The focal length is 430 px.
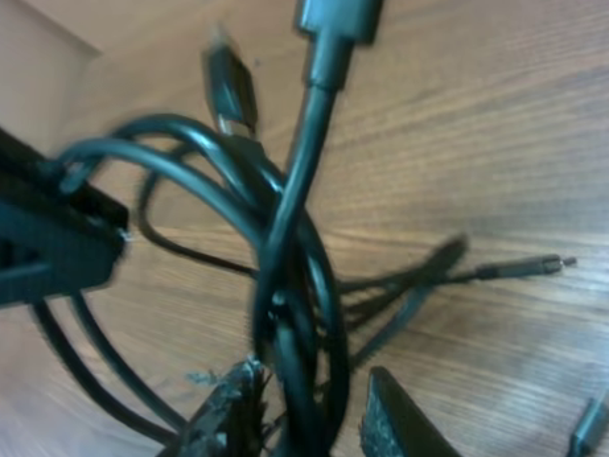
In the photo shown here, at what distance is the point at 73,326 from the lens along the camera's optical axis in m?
0.597

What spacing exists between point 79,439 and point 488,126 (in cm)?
54.2

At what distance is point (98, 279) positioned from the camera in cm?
10.3

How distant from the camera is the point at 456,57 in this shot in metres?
0.338

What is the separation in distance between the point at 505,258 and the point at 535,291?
0.027 m

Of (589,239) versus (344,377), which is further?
(589,239)

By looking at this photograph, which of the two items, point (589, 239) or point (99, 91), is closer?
point (589, 239)

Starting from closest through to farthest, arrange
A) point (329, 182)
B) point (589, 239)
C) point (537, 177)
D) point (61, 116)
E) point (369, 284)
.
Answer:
point (589, 239) < point (537, 177) < point (369, 284) < point (329, 182) < point (61, 116)

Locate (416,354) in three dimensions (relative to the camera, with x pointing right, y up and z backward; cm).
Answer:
(7.5, -8.4, -28.3)

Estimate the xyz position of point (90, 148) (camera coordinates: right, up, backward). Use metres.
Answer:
(-0.046, 0.017, -0.095)

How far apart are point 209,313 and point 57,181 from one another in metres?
0.342

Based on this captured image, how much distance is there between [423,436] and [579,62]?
11.93 inches

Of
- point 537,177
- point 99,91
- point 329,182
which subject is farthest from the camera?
point 99,91

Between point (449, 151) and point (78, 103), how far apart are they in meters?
0.842

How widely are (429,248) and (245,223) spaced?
236 mm

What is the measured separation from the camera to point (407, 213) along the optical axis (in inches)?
12.67

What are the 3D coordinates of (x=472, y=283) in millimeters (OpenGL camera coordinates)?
(109, -36, -274)

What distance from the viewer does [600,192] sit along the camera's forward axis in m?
0.244

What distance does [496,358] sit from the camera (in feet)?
0.825

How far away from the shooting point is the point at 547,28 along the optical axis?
0.973 ft

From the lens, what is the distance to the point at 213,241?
460 millimetres

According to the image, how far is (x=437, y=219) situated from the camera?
0.304m
